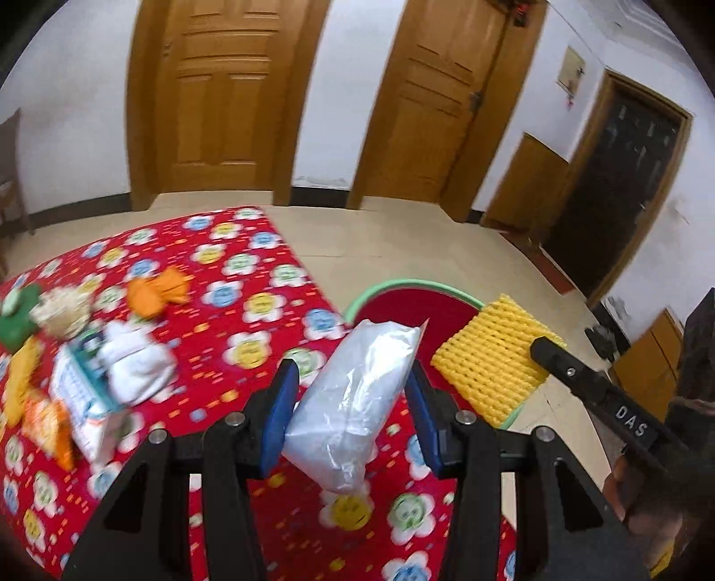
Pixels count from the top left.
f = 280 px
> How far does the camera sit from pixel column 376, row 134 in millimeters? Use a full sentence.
Seen from the camera, pixel column 376, row 134 lies at a depth of 1344 mm.
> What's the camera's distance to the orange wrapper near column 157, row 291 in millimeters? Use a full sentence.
Seen from the camera, the orange wrapper near column 157, row 291 lies at a depth of 208 mm.
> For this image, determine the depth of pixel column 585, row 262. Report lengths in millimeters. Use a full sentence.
The camera is separated from pixel column 585, row 262 by 1777 mm.
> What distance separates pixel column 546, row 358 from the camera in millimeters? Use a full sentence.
From the viewpoint of this photo, pixel column 546, row 358 is 143 mm away.
